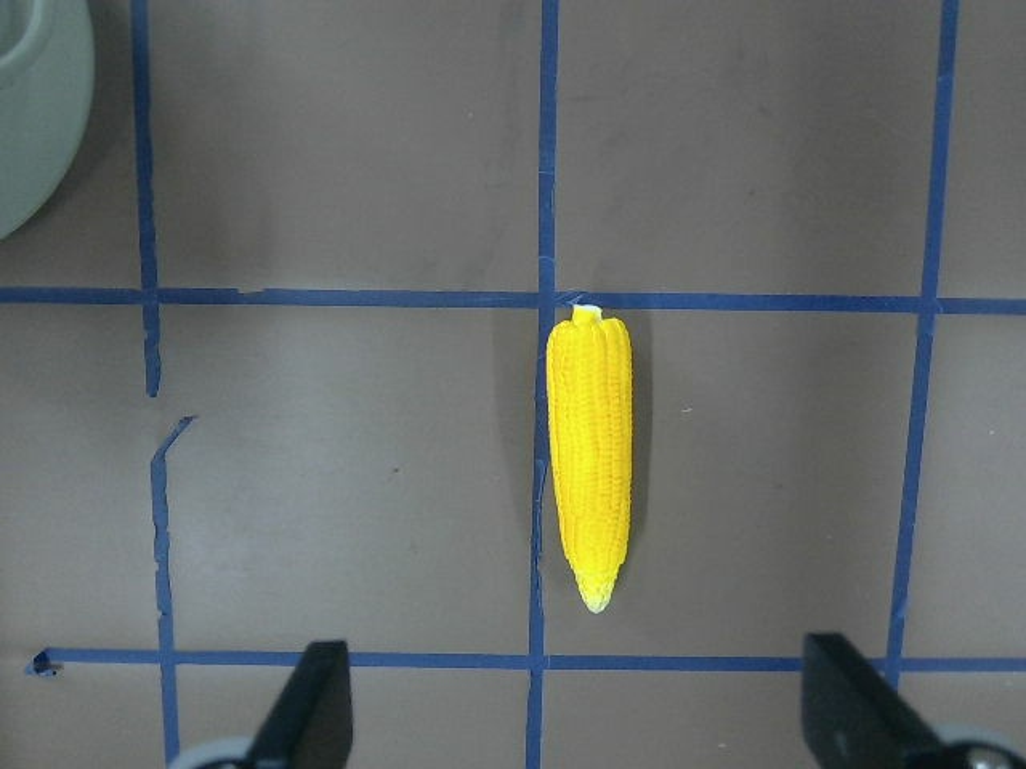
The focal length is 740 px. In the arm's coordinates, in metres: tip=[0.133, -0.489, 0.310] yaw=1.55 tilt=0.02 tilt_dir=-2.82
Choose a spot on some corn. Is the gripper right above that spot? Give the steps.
Corn: at (589, 348)
Going straight down, the gripper lands at: (540, 437)
Offset right in the picture ≈ 0.028 m
Offset up in the picture ≈ 0.058 m
Picture right, in the arm's axes = (cos(yaw), sin(yaw)) = (cos(1.55), sin(1.55)) = (0.021, 1.000)
Picture up, in the arm's axes = (-sin(yaw), cos(yaw)) = (-1.000, 0.021)
Move = offset right × picture right + offset up × picture up = 0.028 × (0.021, 1.000) + 0.058 × (-1.000, 0.021) = (-0.057, 0.029) m
Target = tip + move = (0.133, -0.489) + (-0.057, 0.029) = (0.076, -0.460) m
Length of the move = √((-0.057)² + 0.029²) = 0.064 m
Lined up (within 0.02 m)? 0.064 ≥ 0.02, so no
